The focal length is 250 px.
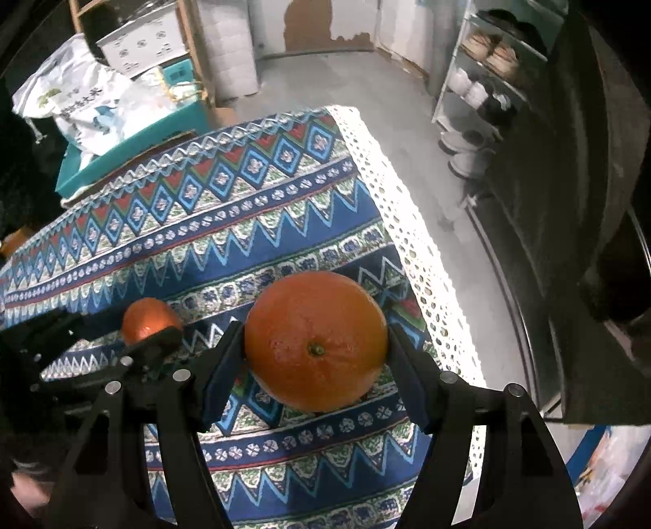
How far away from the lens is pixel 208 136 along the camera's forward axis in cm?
24.3

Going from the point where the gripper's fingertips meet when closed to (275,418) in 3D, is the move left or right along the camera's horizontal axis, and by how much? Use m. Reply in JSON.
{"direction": "left", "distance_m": 0.030}

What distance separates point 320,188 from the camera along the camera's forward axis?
22.2 cm

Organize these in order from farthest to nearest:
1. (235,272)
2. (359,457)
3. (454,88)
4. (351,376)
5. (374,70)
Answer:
(374,70)
(454,88)
(235,272)
(359,457)
(351,376)

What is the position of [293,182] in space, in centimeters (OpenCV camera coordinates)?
(-2.0, -7.7, 23.0)

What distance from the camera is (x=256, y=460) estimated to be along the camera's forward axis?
0.465 ft

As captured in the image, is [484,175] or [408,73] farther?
[408,73]

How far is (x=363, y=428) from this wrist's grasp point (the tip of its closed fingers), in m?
0.090

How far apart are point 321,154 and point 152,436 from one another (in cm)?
31.2

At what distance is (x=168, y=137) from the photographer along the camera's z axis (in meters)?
0.355

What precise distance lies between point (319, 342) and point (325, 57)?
62.57 inches

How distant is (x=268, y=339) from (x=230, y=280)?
0.123 metres

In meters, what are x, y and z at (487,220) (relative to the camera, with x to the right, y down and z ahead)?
(0.499, -0.124, 0.595)

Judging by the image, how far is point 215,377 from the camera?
0.076m

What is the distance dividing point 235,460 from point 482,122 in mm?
1082

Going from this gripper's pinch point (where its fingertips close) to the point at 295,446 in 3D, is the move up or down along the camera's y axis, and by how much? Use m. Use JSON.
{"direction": "down", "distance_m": 0.097}

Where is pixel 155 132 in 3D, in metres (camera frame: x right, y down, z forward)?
(-0.279, -0.229, 0.331)

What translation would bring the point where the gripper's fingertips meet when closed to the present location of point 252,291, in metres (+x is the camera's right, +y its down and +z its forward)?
(-0.052, -0.014, 0.070)

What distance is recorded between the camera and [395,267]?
0.182 metres

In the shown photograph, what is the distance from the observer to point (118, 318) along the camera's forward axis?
0.454 ft

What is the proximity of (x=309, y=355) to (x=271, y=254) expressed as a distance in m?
0.133

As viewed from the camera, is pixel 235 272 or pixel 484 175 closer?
pixel 235 272

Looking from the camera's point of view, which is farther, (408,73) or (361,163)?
(408,73)

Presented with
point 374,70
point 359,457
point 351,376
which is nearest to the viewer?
point 351,376

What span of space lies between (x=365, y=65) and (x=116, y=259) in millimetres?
1464

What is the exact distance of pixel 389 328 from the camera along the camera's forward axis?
105mm

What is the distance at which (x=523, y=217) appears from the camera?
17.01 inches
